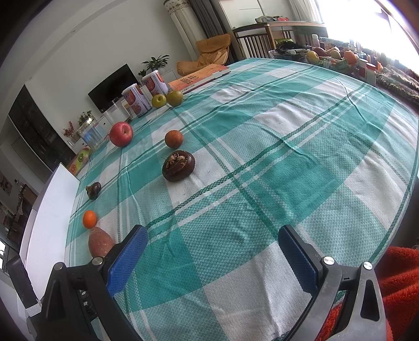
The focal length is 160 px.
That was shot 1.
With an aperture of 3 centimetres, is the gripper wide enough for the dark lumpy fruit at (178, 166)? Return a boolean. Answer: false
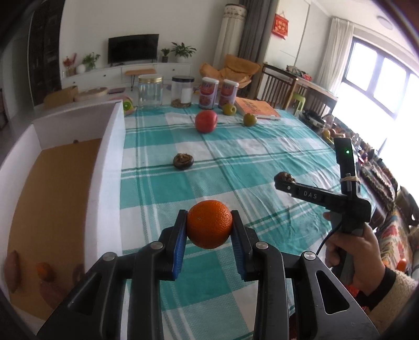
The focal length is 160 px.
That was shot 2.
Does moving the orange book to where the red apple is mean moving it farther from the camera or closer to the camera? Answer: closer
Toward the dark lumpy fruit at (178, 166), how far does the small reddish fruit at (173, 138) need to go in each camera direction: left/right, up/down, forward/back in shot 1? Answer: right 2.1 centimetres, down 5.1 centimetres, back 5.6 centimetres
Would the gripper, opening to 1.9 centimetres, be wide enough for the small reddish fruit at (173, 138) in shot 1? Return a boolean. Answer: false
